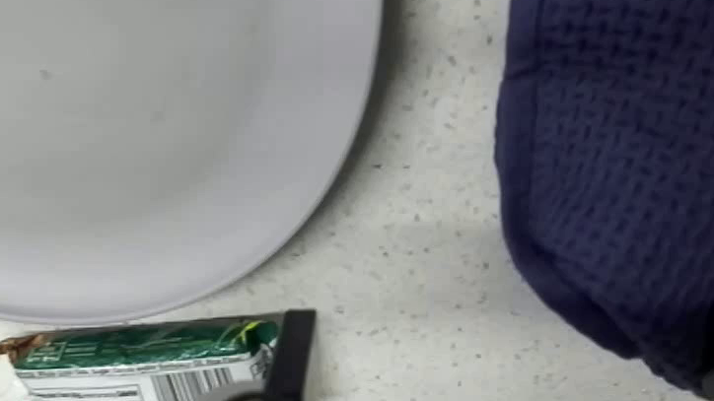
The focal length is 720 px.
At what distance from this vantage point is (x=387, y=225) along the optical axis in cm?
25.5

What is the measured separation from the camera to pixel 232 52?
8.89 inches

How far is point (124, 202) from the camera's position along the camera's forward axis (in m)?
0.259

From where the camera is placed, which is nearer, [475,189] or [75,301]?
[475,189]

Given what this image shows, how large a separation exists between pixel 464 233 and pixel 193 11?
0.114 metres

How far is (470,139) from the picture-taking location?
23.4cm

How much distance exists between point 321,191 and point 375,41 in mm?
52

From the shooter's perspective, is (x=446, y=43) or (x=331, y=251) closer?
(x=446, y=43)

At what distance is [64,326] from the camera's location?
0.987 ft

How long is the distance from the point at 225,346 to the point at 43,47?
0.390 ft

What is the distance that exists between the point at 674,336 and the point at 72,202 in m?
0.204

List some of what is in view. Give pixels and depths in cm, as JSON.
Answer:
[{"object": "green-and-white packet", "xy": [135, 357], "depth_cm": 27.6}, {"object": "barcode", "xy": [188, 392], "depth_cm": 27.6}]

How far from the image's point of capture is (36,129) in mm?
249

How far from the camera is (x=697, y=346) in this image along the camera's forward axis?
6.22 inches

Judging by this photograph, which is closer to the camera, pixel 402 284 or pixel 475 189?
pixel 475 189

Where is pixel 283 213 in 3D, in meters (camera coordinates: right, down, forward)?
(-0.024, 0.004, 0.241)

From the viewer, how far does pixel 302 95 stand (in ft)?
0.734

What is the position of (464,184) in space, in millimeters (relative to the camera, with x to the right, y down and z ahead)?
(36, -5, 243)
